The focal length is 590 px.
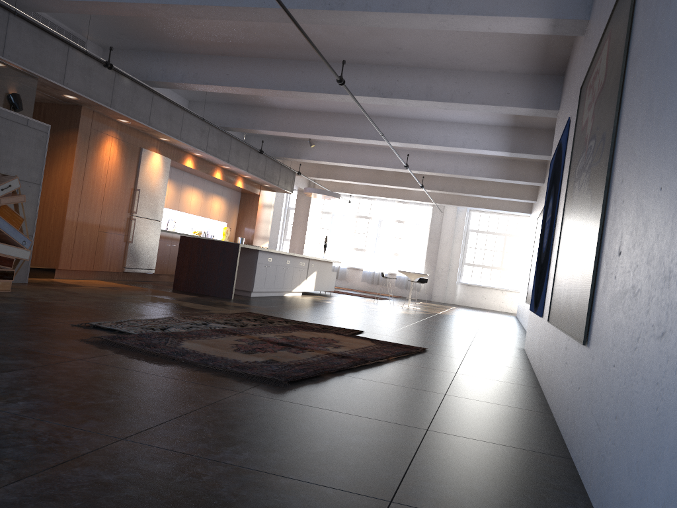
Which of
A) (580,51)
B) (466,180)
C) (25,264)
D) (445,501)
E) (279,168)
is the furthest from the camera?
(466,180)

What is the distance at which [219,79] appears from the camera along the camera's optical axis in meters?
9.61

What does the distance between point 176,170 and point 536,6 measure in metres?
9.17

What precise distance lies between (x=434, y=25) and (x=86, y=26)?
19.7 ft

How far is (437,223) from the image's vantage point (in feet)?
75.5

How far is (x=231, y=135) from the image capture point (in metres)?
12.6

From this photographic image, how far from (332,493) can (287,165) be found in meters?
17.1

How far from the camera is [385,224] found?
23470 mm

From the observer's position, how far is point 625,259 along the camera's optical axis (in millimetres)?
2390

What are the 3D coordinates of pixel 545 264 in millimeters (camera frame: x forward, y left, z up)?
(6682, -2073, 29)

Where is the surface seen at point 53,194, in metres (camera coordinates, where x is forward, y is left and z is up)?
(9.11, 4.82, 1.12)

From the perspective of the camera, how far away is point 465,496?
7.38ft

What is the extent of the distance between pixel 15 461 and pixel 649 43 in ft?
9.71

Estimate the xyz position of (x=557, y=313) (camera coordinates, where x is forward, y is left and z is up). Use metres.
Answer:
(4.57, -1.52, -0.36)

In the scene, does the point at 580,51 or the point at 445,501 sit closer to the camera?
the point at 445,501

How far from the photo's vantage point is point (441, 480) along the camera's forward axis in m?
2.39

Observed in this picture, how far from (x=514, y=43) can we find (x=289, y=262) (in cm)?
694

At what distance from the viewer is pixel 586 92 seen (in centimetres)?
479

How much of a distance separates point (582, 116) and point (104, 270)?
328 inches

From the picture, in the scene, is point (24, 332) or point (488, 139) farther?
point (488, 139)

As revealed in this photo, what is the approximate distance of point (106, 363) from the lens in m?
3.67

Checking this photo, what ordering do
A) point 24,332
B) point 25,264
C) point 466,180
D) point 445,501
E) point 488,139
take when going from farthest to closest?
point 466,180, point 488,139, point 25,264, point 24,332, point 445,501

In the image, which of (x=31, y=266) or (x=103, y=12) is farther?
(x=31, y=266)
